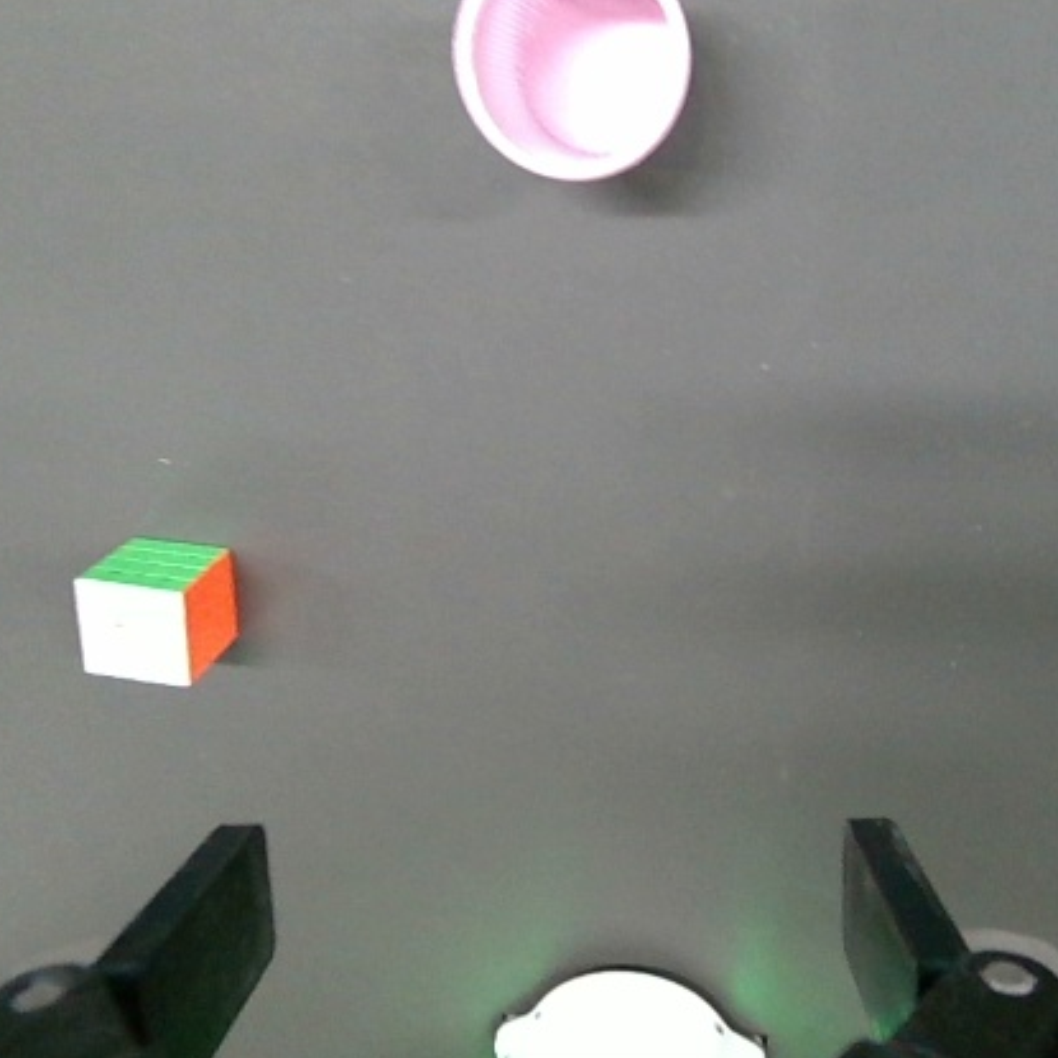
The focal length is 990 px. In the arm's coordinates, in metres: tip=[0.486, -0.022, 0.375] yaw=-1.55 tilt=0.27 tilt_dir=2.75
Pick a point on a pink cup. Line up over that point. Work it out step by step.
Pink cup: pixel (572, 31)
Going straight down, the gripper lands at: (680, 395)
Error right in the image ≈ -0.049 m
Error up in the image ≈ 0.174 m
Image right, in the arm's axes = (cos(yaw), sin(yaw)) = (cos(-1.55), sin(-1.55)) = (0.021, -1.000)
Image up, in the arm's axes = (-sin(yaw), cos(yaw)) = (1.000, 0.021)
Move = error right × image right + error up × image up = -0.049 × (0.021, -1.000) + 0.174 × (1.000, 0.021) = (0.173, 0.053) m
Target = tip + move = (0.486, -0.022) + (0.173, 0.053) = (0.659, 0.031) m
Length of the move = √(0.173² + 0.053²) = 0.181 m
Lined up already (within 0.02 m)? 0.181 ≥ 0.02, so no
